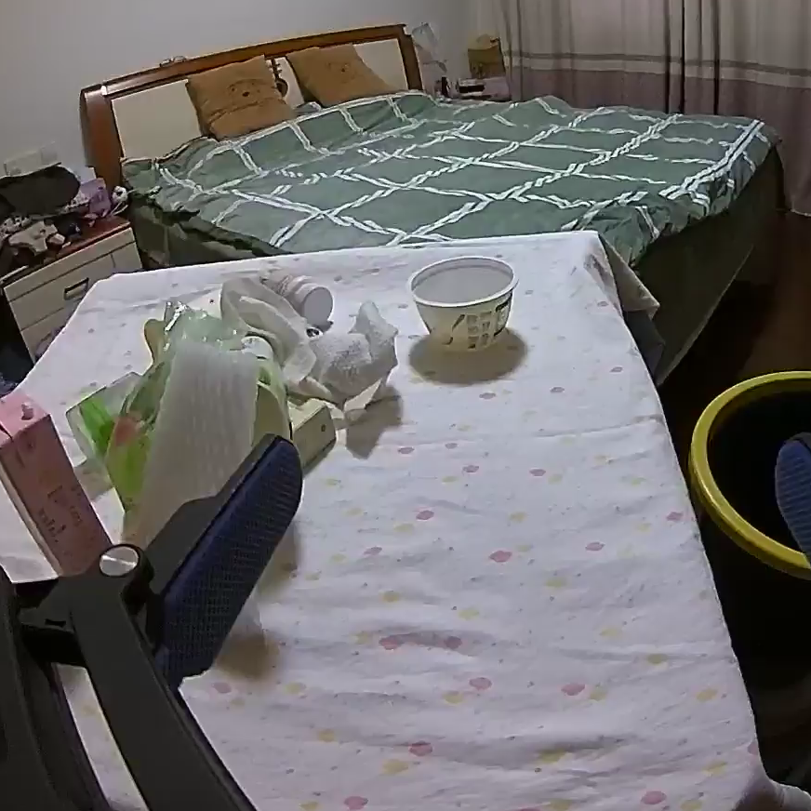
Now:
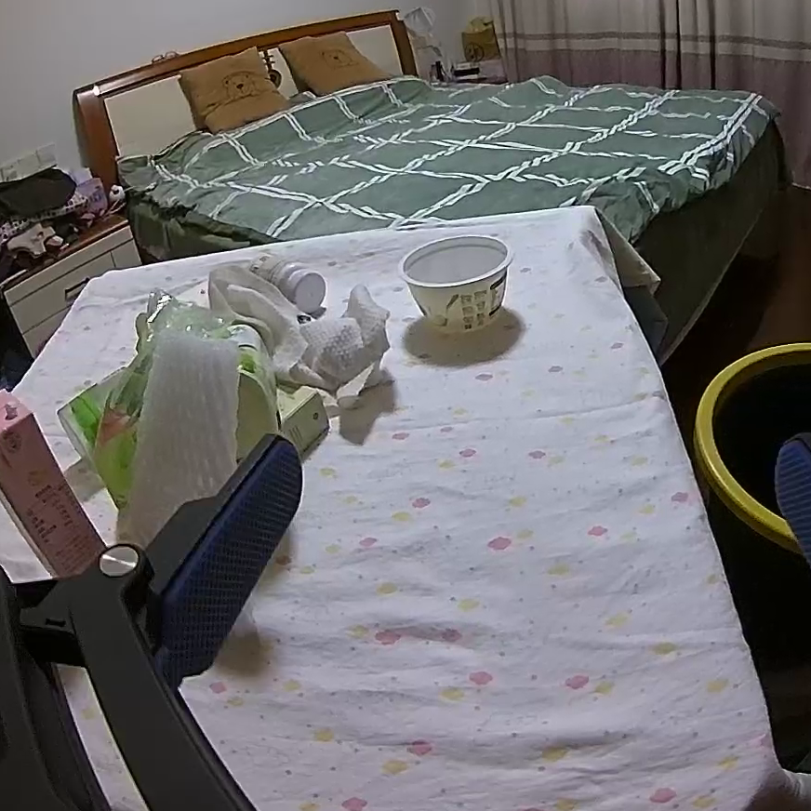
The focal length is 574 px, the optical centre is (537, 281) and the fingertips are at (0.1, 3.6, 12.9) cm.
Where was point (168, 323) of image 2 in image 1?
[185, 333]
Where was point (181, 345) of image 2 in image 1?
[200, 356]
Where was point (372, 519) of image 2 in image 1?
[376, 529]
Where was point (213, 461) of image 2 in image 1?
[227, 470]
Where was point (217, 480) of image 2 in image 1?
[221, 483]
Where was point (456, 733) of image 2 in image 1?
[455, 735]
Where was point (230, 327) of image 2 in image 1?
[243, 339]
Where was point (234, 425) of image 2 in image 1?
[250, 436]
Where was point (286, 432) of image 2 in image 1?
[295, 441]
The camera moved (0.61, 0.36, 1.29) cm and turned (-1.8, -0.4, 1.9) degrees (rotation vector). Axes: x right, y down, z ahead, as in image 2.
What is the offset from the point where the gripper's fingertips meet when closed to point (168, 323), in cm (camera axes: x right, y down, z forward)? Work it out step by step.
Same point in image 1: (185, 333)
Lens distortion: too large to triangulate
Depth ≈ 26.3 cm
Right of the camera ≈ -19.9 cm
Down from the camera ≈ 2.3 cm
Offset = (right, down, depth) − fingertips = (-19.9, 2.3, 26.3) − (0.1, 3.6, 12.9) = (-20.0, -1.3, 13.4) cm
Between the fingers? no
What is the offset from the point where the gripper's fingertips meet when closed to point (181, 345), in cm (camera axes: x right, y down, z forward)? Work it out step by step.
Same point in image 1: (200, 356)
Lens distortion: too large to triangulate
Depth ≈ 22.9 cm
Right of the camera ≈ -16.6 cm
Down from the camera ≈ 3.0 cm
Offset = (right, down, depth) − fingertips = (-16.6, 3.0, 22.9) − (0.1, 3.6, 12.9) = (-16.7, -0.6, 10.0) cm
Between the fingers? no
